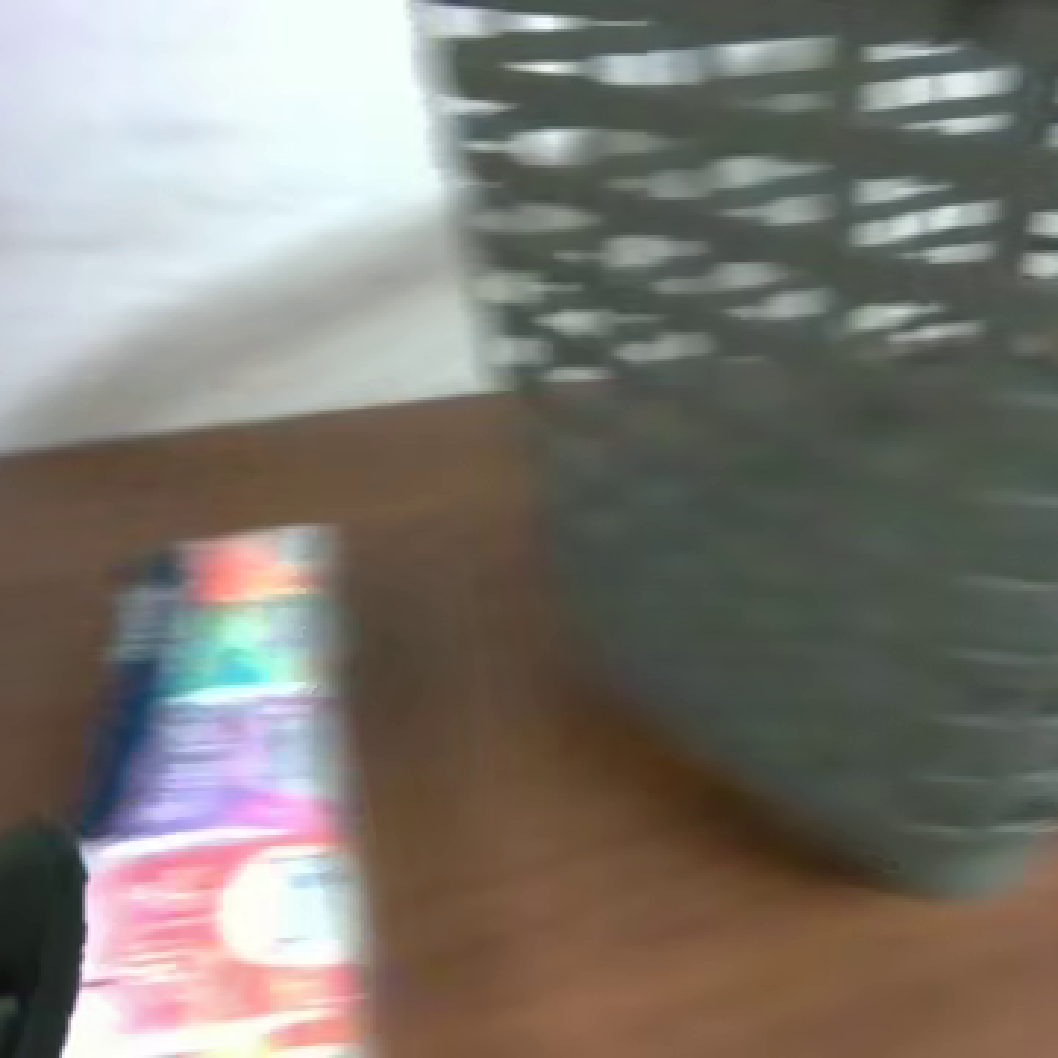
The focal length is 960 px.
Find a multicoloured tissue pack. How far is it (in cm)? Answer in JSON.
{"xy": [224, 912], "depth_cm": 22.7}
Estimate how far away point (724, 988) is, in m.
0.276
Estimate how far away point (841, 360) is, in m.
0.209
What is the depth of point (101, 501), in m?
0.512
